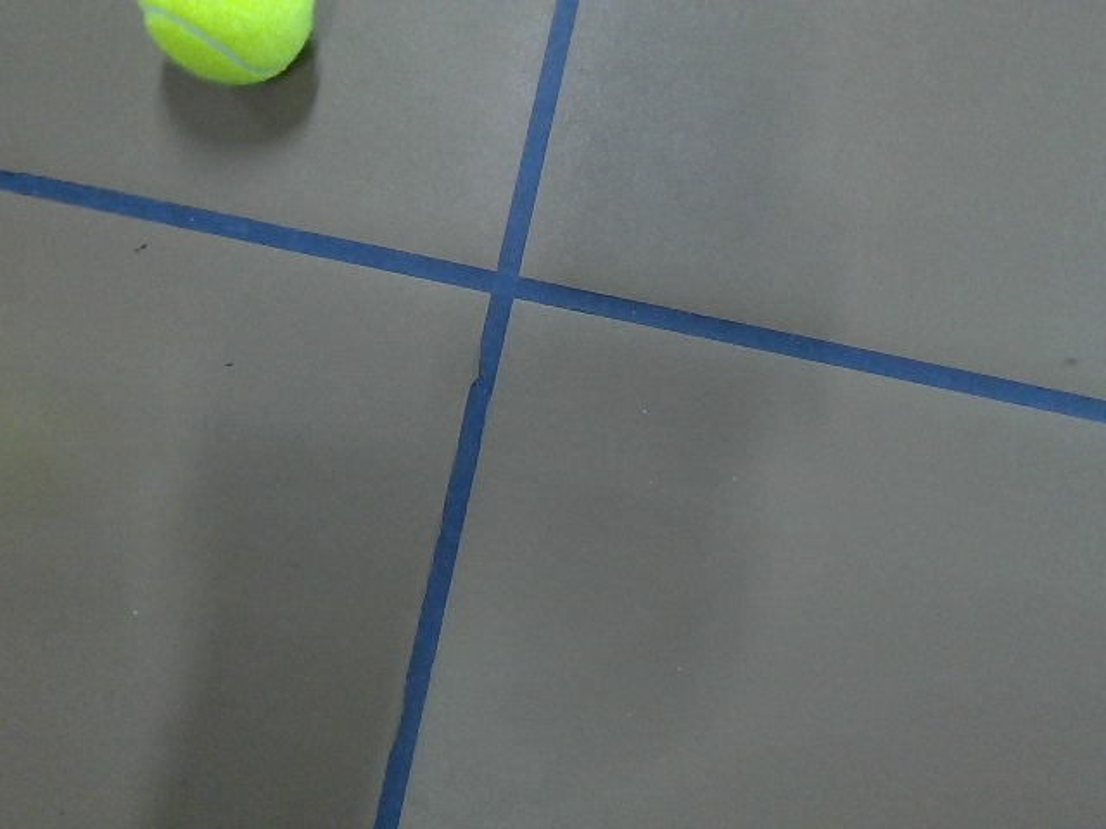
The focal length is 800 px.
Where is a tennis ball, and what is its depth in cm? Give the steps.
Position in the image: (228, 42)
Endpoints: (156, 42), (305, 42)
Size in pixels = 305 − 156 = 149 px
Physical size ≈ 5.7 cm
Distance = focal length × physical size / size in pixels = 800 × 5.7 / 149 = 30.6 cm
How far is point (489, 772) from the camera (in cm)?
34.0
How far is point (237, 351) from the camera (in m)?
0.349
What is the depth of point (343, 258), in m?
0.354
